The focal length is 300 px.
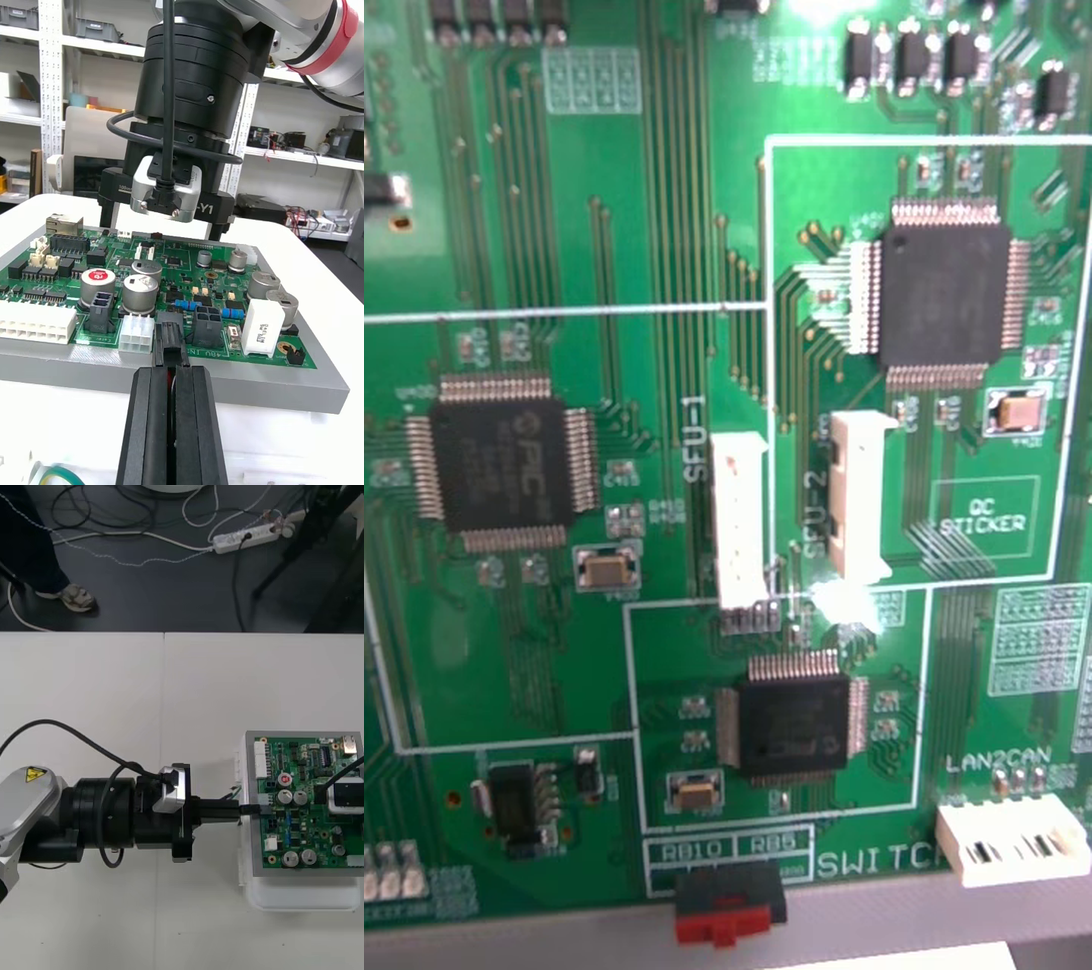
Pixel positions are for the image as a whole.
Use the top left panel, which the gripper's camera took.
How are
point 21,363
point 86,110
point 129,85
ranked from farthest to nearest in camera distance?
point 129,85
point 86,110
point 21,363

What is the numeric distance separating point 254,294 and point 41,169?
247.3cm

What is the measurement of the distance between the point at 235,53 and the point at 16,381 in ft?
0.838

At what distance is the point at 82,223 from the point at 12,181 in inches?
100.78

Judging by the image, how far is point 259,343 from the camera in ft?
0.431

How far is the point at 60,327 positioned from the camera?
0.126 metres

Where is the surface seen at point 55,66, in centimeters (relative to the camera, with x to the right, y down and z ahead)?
(-86.7, -121.8, 205.3)

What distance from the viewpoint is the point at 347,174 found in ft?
9.597

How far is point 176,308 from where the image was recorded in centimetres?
16.0

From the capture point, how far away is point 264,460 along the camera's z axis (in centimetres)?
13.8

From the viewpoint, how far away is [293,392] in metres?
0.122

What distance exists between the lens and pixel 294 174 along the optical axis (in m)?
2.846

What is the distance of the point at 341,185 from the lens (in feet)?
9.726

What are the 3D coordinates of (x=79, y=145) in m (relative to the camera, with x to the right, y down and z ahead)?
(-0.580, -0.554, 1.716)

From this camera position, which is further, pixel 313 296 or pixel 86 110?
pixel 86 110

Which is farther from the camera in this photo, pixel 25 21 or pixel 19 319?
pixel 25 21

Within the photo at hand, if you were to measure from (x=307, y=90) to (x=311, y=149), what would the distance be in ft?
1.734
